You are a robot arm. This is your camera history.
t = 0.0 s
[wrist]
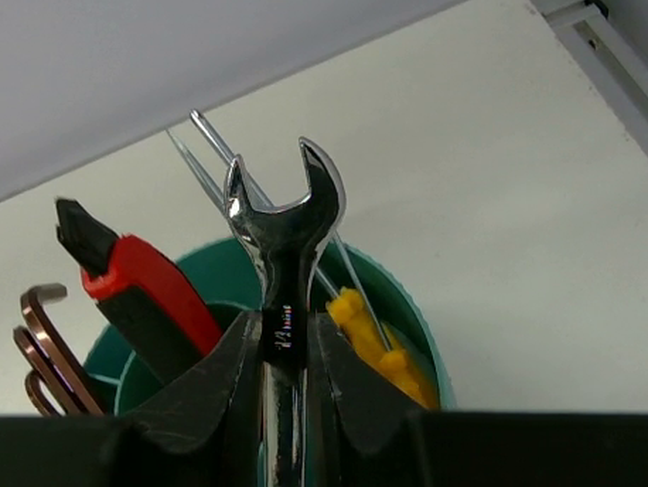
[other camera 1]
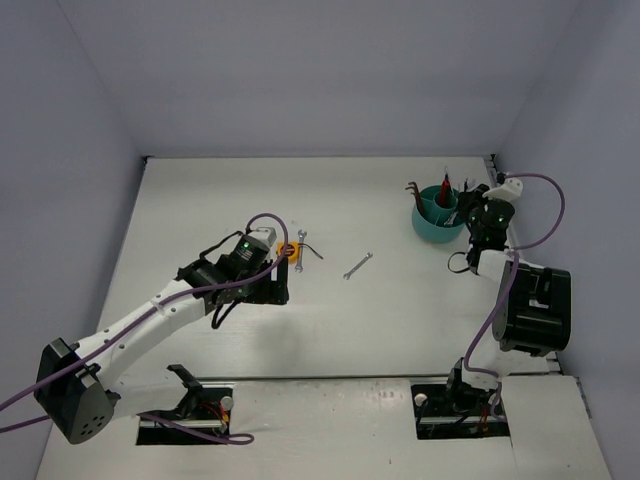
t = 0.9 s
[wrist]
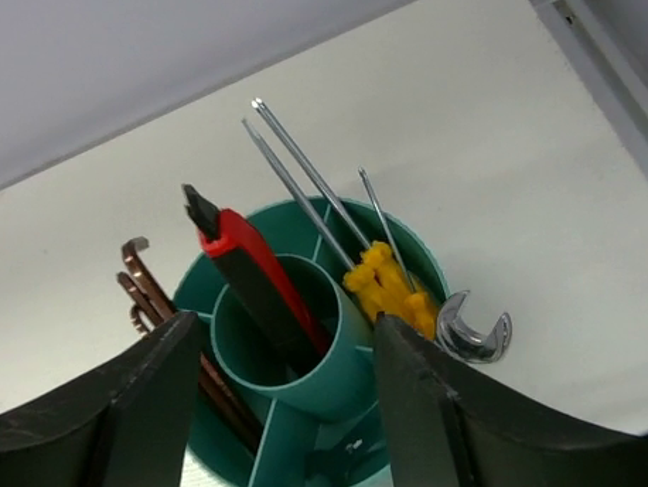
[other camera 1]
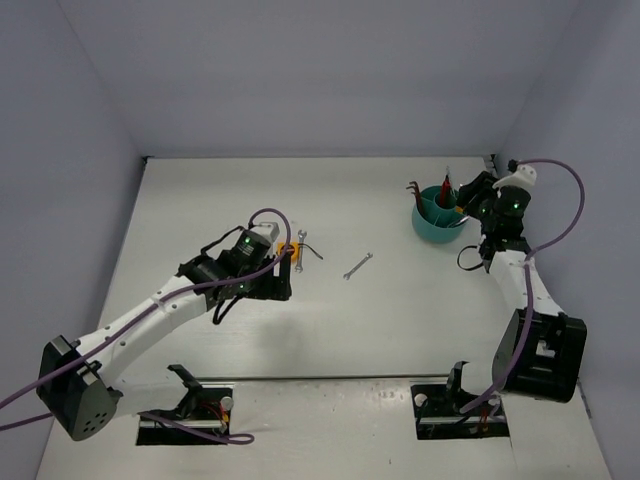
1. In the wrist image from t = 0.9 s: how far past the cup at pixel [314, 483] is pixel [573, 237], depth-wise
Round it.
2 inches.
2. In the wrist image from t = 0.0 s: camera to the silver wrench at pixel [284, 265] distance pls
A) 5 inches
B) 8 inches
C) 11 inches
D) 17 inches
A
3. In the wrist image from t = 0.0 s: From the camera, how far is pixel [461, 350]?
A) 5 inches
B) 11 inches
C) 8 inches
B
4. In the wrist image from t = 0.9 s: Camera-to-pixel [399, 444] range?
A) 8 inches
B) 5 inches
B
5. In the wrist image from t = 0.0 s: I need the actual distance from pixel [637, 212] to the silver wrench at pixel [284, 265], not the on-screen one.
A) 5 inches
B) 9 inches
B
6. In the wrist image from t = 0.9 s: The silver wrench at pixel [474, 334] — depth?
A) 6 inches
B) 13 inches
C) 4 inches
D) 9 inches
D
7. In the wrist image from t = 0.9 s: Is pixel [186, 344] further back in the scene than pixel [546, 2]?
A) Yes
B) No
B
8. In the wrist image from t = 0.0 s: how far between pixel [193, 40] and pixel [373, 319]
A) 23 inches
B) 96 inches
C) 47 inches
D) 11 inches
D
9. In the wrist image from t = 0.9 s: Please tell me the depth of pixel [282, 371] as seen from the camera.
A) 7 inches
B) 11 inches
B
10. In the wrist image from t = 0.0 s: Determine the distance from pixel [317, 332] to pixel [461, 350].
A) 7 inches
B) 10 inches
A
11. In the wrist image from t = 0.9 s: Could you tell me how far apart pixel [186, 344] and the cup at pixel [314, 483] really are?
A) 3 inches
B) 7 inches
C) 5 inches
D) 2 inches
B
